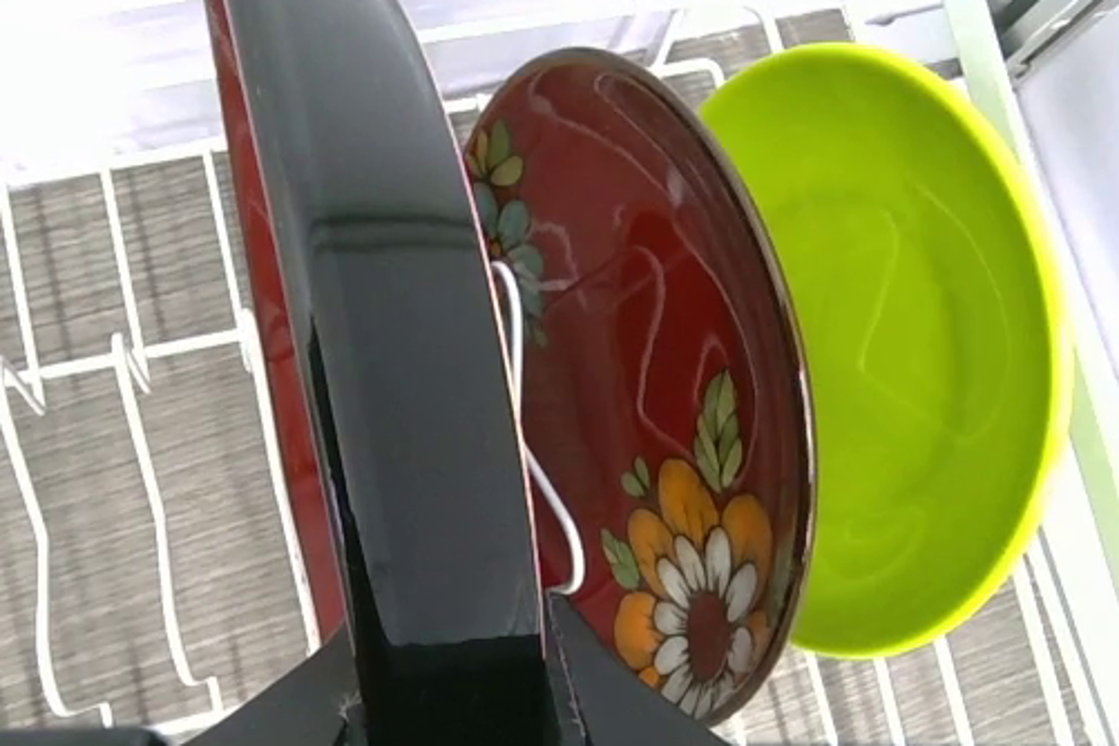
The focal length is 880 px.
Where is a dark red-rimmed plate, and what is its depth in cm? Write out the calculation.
Position in the image: (664, 376)
Edges: (590, 52), (732, 712)
Size in pixels = √((732 - 590)² + (712 - 52)²) = 675 px
Physical size ≈ 14.1 cm
Distance from the camera = focal length · physical size / size in pixels = 880 · 14.1 / 675 = 18.4 cm
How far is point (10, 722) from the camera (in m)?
0.268
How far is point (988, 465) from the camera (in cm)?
19.1
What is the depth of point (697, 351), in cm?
17.6
